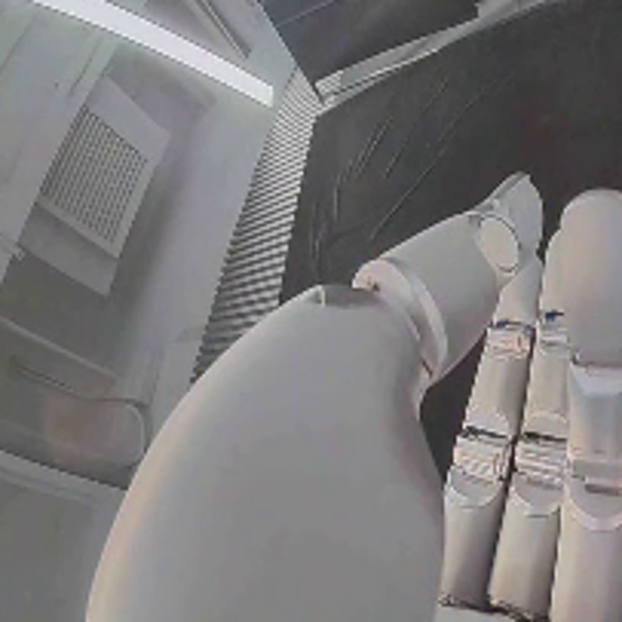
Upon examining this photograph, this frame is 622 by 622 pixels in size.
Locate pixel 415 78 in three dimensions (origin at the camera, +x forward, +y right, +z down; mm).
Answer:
(1138, 286, -559)

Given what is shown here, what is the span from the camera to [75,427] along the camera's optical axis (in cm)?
149.0

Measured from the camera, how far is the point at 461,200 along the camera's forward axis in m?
0.843

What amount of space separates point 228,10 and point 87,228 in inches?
54.01

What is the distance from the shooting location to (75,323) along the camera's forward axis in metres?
1.620

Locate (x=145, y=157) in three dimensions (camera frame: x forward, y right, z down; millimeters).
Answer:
(1935, -813, -594)

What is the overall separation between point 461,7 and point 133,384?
5.138 ft

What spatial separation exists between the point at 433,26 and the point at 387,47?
0.168 meters

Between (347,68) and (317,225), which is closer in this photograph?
(317,225)

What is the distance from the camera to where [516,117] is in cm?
82.2

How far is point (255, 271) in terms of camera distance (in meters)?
1.317

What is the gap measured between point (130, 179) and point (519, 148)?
66.80 inches

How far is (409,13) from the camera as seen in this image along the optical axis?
111.4 centimetres

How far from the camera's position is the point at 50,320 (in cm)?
155.6

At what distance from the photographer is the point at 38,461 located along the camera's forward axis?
136.7 cm

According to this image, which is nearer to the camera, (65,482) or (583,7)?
(583,7)

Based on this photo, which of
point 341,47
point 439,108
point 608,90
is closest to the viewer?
point 608,90

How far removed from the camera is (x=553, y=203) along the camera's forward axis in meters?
0.687

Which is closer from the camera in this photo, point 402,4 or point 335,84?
point 402,4

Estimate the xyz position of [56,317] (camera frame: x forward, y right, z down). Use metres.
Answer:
(1.572, -1.047, -0.002)

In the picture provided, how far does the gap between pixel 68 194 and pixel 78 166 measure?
0.109 metres

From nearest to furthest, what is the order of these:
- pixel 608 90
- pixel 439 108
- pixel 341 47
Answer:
pixel 608 90, pixel 439 108, pixel 341 47

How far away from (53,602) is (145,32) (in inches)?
65.71
